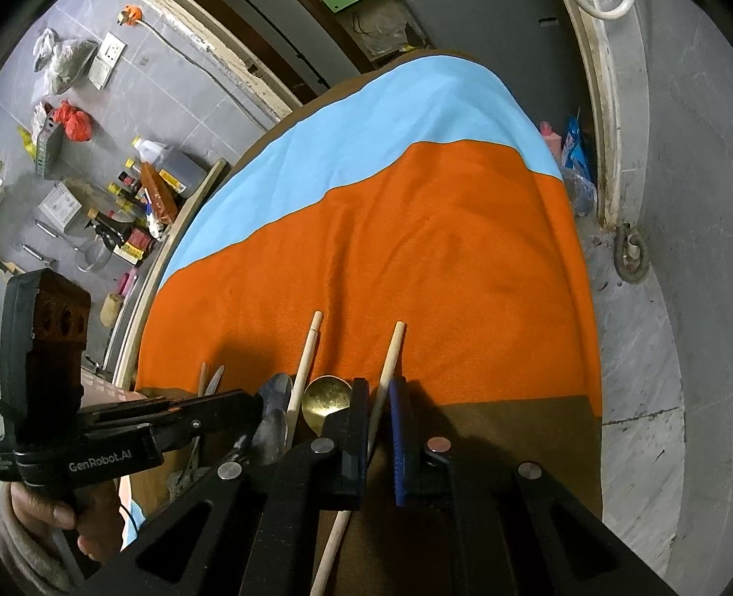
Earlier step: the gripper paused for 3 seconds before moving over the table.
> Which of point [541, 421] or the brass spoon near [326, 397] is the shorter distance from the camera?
point [541, 421]
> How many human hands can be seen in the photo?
One human hand can be seen.
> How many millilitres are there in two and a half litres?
2,500 millilitres
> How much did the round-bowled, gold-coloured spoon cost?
I can't tell the spoon's price from the photo.
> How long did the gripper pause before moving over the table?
3 seconds
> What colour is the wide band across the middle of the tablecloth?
The middle band is orange.
